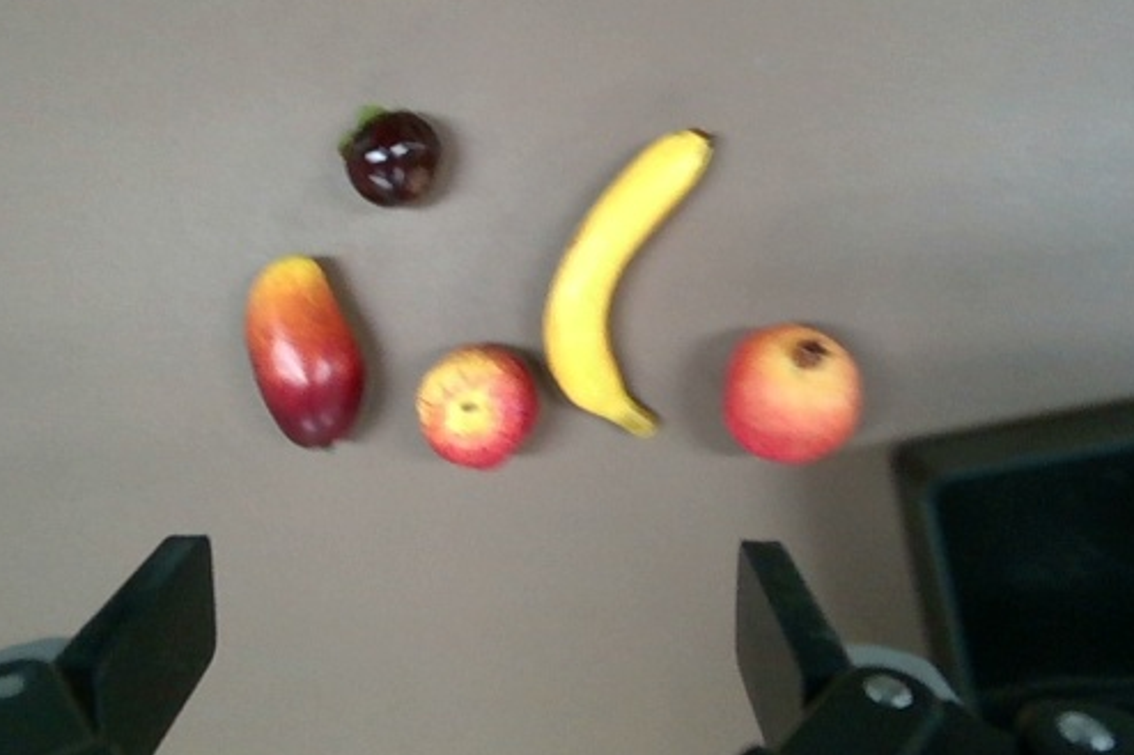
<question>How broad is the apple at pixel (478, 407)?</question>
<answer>7.2cm.</answer>
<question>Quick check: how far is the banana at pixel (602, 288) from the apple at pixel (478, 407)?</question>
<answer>10.2cm.</answer>
